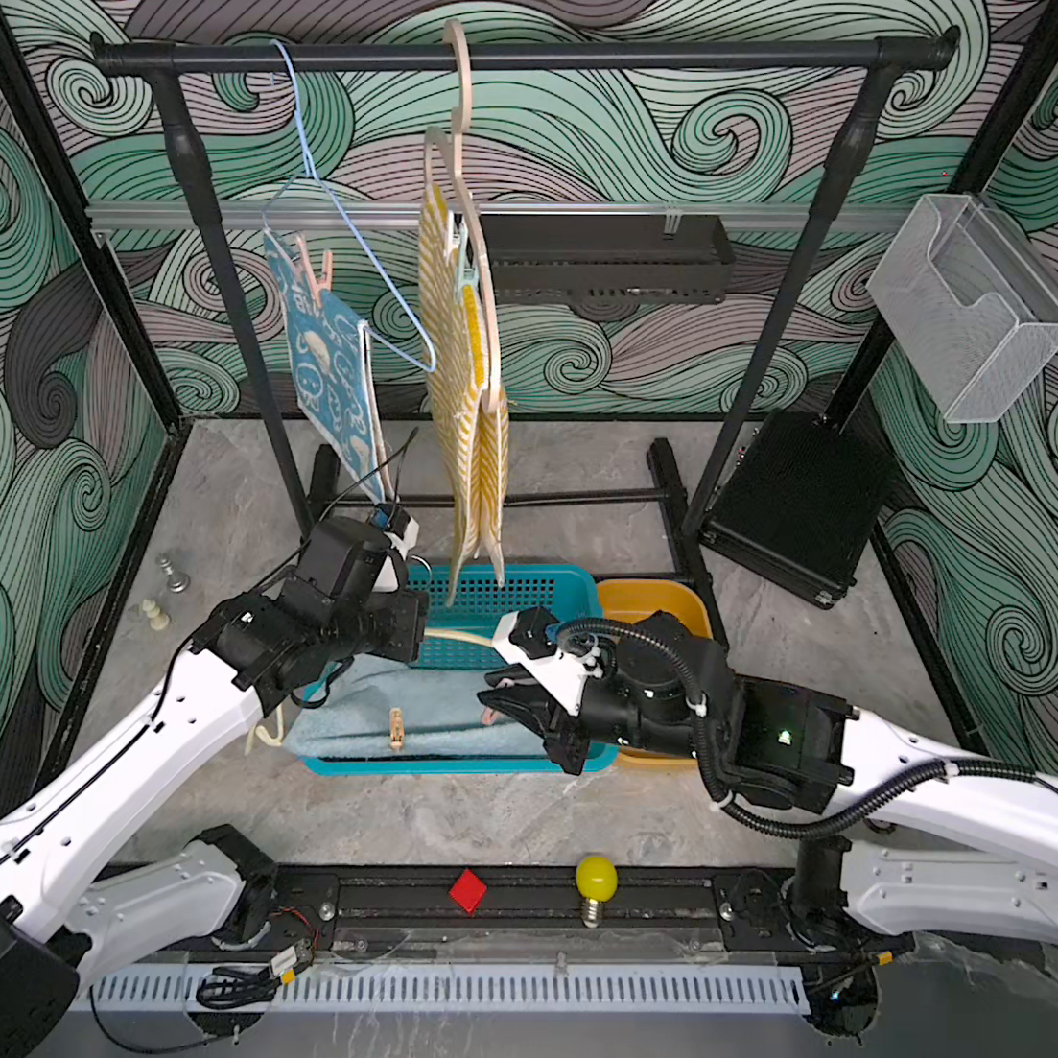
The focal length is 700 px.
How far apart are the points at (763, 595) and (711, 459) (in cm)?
24.1
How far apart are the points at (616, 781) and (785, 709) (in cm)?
39.9
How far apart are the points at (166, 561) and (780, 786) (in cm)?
80.6
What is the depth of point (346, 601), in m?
0.580
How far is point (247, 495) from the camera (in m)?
1.133
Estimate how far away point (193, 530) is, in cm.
109.1
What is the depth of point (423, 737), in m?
0.772
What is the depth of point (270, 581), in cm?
58.2
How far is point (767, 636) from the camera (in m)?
0.967
